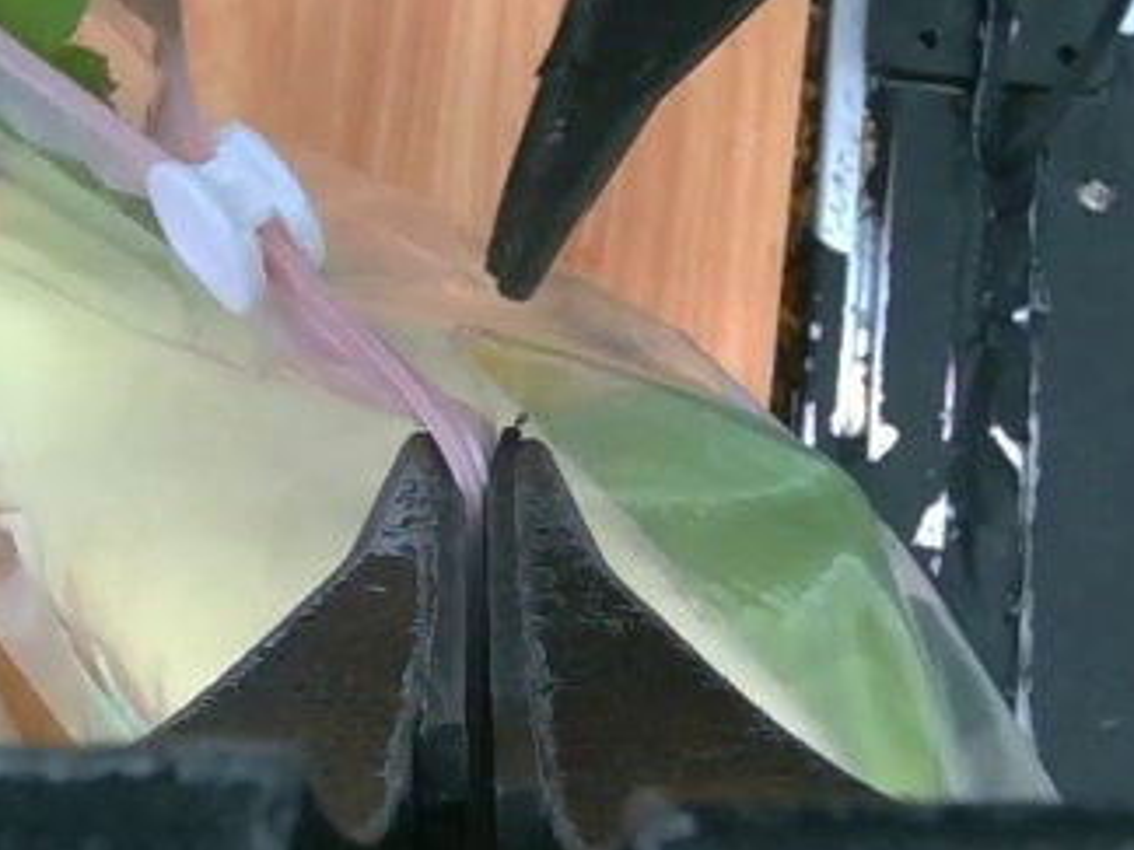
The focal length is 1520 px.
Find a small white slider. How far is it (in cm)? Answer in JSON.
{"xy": [215, 201], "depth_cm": 13.4}
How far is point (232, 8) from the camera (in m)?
0.449
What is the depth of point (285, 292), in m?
0.138
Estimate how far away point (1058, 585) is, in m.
0.402
